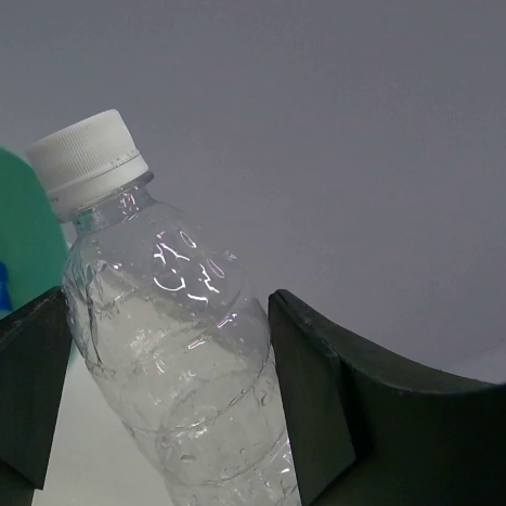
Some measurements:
Input: What's the white cap's width?
A) 3.3 in
B) 0.7 in
C) 1.5 in
Output: C
Input: So how far is the mint-green bin at (5, 199) from the white cap at (90, 158)?
A) 7.8 in
B) 3.6 in
C) 1.7 in
D) 0.8 in
Output: A
Input: Range to the mint-green bin?
A) 7.4 in
B) 4.3 in
C) 22.2 in
D) 12.8 in
Output: D
